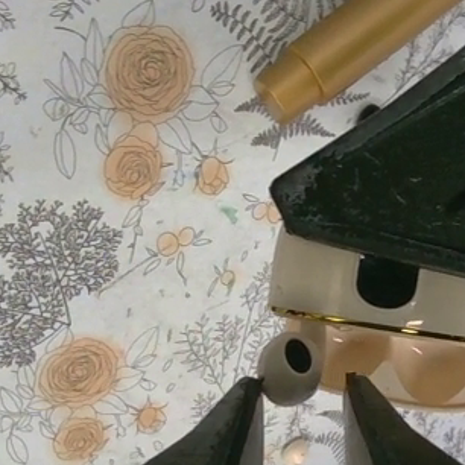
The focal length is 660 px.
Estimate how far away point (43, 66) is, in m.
0.250
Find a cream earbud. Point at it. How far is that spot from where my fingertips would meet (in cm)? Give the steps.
Where the fingertips would meet: at (303, 386), depth ~ 14.9 cm
Cream earbud: at (289, 366), depth ~ 13.9 cm
Forward = object depth - fingertip depth = 13.9 - 14.9 = -1.0 cm
Right of the fingertips ~ -0.3 cm
Down from the fingertips ~ -0.5 cm
Total distance = sqrt(forward**2 + right**2 + down**2) = sqrt((-1.0)**2 + (-0.3)**2 + (-0.5)**2) = 1.2 cm
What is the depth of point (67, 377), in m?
0.321
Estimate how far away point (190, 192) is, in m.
0.311
